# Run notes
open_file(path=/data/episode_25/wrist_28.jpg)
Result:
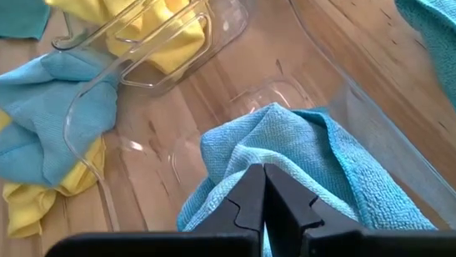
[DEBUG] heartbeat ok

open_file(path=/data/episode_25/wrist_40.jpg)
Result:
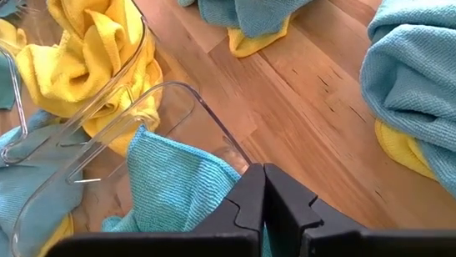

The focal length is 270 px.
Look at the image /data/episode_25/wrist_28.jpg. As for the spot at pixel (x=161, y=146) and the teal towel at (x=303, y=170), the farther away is the spot at pixel (x=161, y=146).
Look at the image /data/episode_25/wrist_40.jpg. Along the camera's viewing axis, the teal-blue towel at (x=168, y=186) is 19.3 centimeters out.
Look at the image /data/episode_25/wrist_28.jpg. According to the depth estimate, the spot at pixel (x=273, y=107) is 19.4 centimeters from the camera.
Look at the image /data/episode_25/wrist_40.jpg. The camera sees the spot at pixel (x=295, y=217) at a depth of 6.3 centimeters.
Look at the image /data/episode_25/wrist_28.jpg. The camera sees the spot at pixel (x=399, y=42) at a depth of 22.2 centimeters.
